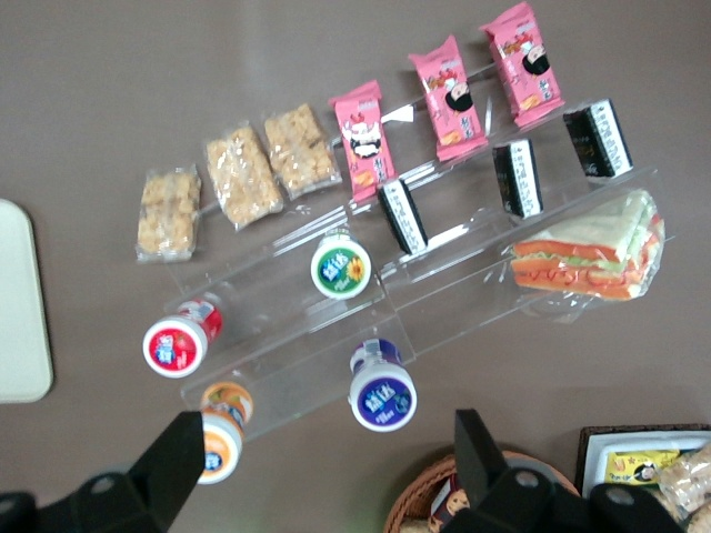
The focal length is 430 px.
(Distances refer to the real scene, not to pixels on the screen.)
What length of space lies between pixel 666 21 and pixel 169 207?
0.649m

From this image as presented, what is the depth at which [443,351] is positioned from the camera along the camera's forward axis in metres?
0.591

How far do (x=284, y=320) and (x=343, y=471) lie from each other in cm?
24.1

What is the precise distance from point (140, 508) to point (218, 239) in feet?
1.620

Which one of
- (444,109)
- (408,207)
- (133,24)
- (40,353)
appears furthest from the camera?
(40,353)

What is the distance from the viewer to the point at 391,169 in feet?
1.593

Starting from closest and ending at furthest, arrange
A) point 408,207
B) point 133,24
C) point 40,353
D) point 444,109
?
point 408,207 < point 444,109 < point 133,24 < point 40,353

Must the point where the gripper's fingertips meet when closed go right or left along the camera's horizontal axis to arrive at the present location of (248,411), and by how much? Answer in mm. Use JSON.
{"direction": "left", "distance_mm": 100}

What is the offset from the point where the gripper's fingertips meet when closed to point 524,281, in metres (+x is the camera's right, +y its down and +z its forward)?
(0.169, -0.039, 0.259)

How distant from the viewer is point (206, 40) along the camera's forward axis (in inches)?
20.13

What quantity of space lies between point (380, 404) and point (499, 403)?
0.324 metres

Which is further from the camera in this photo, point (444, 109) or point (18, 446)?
point (18, 446)

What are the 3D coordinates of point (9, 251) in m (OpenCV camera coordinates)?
(-0.449, -0.020, 0.542)

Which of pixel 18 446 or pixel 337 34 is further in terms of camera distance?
pixel 18 446

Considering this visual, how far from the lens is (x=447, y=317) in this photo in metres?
0.583

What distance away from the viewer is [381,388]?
13.78 inches

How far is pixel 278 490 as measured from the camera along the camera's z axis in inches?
24.29

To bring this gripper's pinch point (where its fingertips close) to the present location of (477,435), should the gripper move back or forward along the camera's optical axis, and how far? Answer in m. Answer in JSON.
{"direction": "back", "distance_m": 0.038}

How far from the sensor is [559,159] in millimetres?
550

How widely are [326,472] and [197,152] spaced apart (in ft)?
1.555

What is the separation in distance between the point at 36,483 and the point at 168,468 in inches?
26.94

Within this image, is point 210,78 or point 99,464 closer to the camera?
point 210,78

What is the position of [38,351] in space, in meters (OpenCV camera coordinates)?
(-0.429, 0.112, 0.564)

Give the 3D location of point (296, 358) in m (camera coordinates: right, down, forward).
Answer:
(-0.088, 0.124, 0.584)

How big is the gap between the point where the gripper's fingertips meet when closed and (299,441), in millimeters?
496

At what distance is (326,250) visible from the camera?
39.0 centimetres

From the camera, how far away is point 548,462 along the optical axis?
2.060 ft
